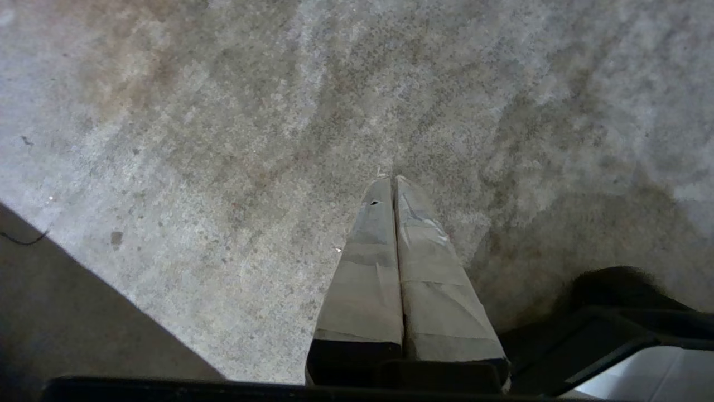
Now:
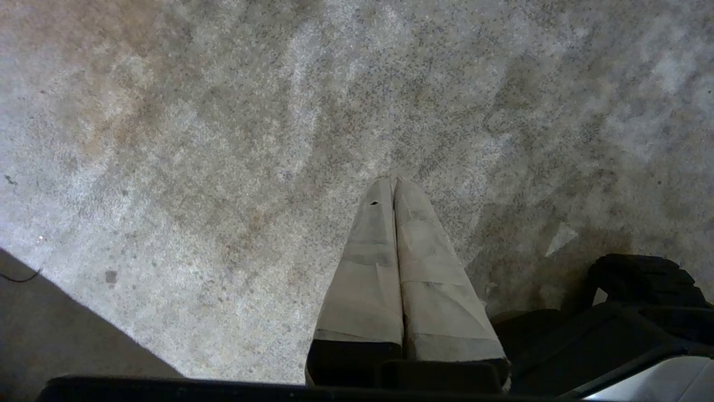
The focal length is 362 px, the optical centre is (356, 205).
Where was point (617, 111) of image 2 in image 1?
[601, 68]
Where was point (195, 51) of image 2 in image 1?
[210, 15]
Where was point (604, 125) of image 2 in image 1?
[590, 81]
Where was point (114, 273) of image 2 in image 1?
[119, 234]
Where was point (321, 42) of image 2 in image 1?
[327, 6]
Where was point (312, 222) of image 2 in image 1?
[316, 178]
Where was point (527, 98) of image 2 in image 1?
[518, 56]
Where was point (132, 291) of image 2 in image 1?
[136, 252]
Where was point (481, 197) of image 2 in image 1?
[478, 151]
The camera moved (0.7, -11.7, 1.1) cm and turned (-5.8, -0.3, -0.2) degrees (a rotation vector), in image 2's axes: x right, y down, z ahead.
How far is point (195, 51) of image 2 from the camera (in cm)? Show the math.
Match in image 1: (210, 15)
Lens distortion: small
With the camera's turn undone = (210, 15) rotated by (5.8, 0.3, 0.2) degrees = (204, -35)
Parallax in y = -35 - 51 = -86 px
Pixels from centre = -35 - 205 = -240 px
Depth = (focal length * move down - pixels from centre * move ahead) / parallax = (362 * (-11.7) - (-240) * 1.1) / (-86) = (-4235.4 - (-264)) / (-86) = -3971.4 / (-86) = 46.2 cm
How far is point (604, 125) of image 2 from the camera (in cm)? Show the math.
Match in image 1: (590, 81)
Lens distortion: small
With the camera's turn undone = (590, 81) rotated by (5.8, 0.3, 0.2) degrees = (603, 39)
Parallax in y = 39 - 125 = -86 px
Pixels from centre = 39 - 205 = -166 px
Depth = (focal length * move down - pixels from centre * move ahead) / parallax = (362 * (-11.7) - (-166) * 1.1) / (-86) = (-4235.4 - (-182.6)) / (-86) = -4052.8 / (-86) = 47.1 cm
